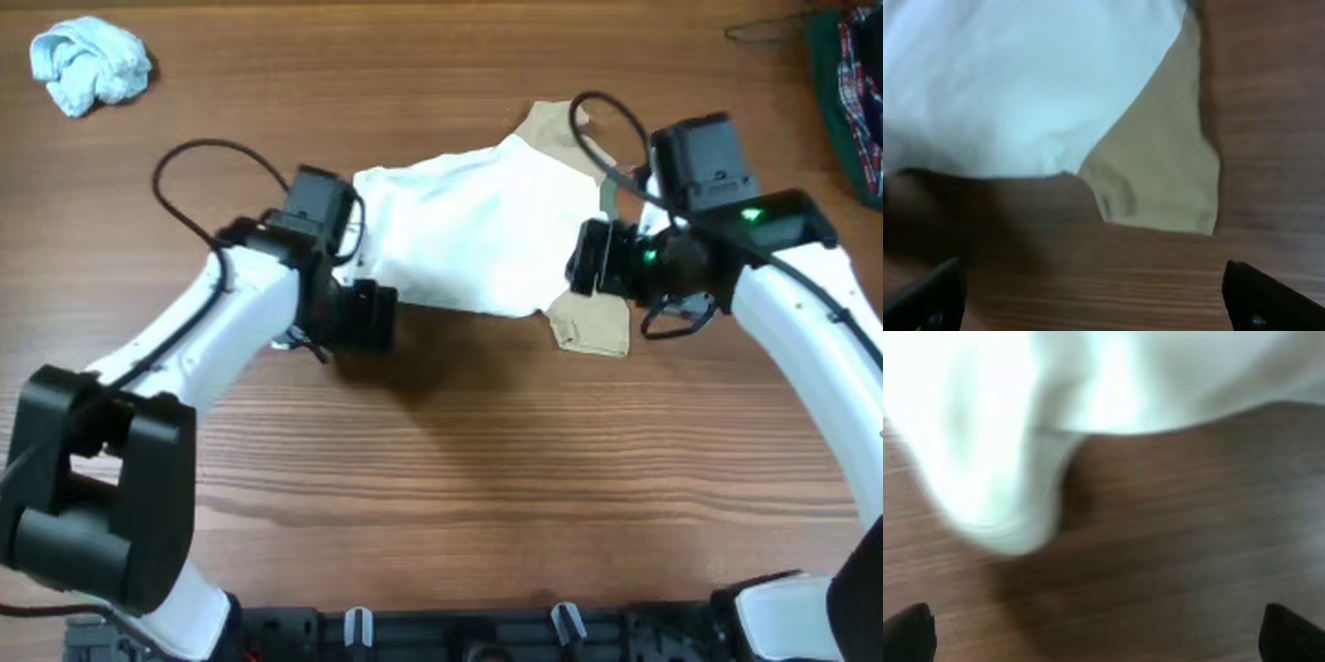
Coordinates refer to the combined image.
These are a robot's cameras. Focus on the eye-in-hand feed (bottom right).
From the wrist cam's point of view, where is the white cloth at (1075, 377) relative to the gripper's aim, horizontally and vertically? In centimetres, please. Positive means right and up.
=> (-0.6, 5.2)
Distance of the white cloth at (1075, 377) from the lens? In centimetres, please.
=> 10.6
